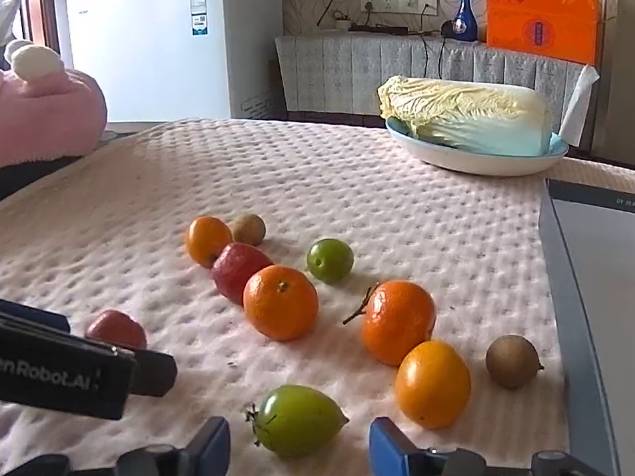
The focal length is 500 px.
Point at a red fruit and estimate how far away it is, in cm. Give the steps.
Position in the image: (240, 259)
Endpoints: (220, 293), (254, 247)
Size in pixels = √((254 - 220)² + (293 - 247)²) = 57 px
Actual size ≈ 3.2 cm
Distance = focal length · actual size / size in pixels = 500 · 3.2 / 57 = 28.1 cm
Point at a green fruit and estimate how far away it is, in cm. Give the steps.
Position in the image: (296, 419)
Endpoints: (259, 444), (328, 397)
Size in pixels = √((328 - 259)² + (444 - 397)²) = 83 px
Actual size ≈ 3.2 cm
Distance = focal length · actual size / size in pixels = 500 · 3.2 / 83 = 19.3 cm
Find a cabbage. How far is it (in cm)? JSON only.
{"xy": [481, 118], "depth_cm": 44.7}
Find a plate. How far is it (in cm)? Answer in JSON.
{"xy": [448, 158], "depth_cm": 44.1}
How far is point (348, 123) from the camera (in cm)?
185.9
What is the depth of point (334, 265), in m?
0.29
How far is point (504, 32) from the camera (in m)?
1.44
